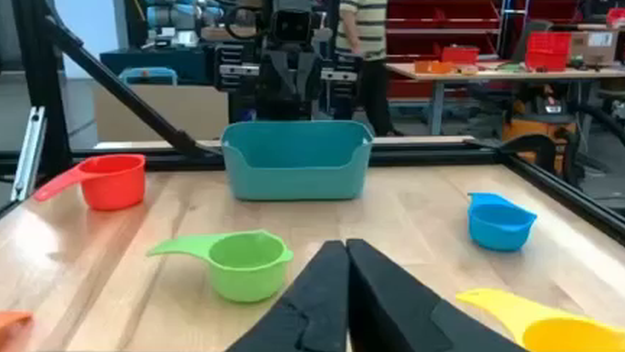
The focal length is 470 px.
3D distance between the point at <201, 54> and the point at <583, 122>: 246.0 cm
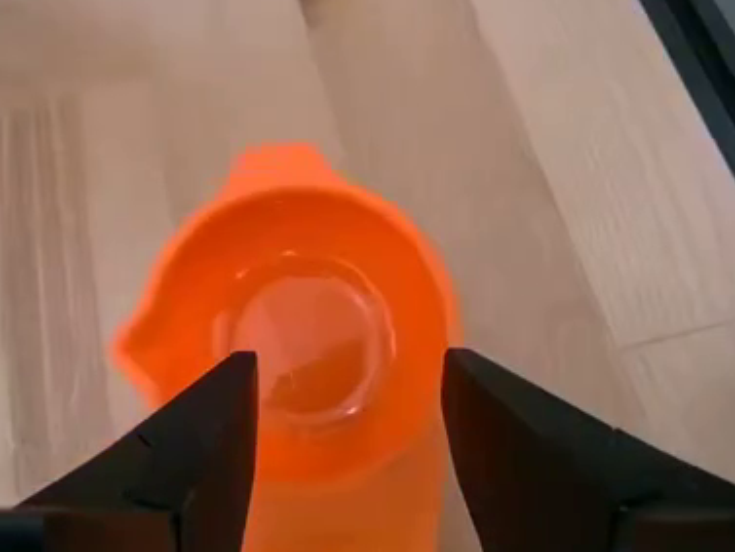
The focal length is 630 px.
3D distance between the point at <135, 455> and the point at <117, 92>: 14.0 cm
